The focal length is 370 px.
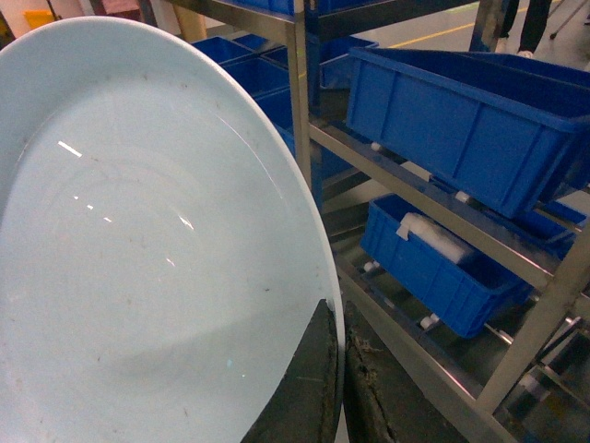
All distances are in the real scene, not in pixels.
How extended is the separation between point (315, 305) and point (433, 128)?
660 millimetres

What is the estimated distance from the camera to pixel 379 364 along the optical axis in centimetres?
7.4

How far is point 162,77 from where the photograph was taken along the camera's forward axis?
112 millimetres

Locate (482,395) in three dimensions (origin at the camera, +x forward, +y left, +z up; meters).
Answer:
(0.767, -0.380, -0.347)

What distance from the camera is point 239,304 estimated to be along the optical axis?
117 mm

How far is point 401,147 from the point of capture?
755mm

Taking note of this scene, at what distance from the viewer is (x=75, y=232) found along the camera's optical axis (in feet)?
0.454

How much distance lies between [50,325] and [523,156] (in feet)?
2.031

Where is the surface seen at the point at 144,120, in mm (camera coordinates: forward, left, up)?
(123, 52, 37)

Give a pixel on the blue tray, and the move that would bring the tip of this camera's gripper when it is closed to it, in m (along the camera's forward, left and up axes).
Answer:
(424, 255), offset (0.842, -0.306, -0.042)

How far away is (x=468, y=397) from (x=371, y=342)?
887 millimetres

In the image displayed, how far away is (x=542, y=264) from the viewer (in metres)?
0.536

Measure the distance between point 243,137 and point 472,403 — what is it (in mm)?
907

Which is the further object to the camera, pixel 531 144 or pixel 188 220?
pixel 531 144

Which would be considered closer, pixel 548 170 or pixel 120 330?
pixel 120 330

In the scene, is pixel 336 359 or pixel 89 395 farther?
pixel 89 395

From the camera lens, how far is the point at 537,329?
0.580m

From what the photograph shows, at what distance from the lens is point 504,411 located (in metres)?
0.783
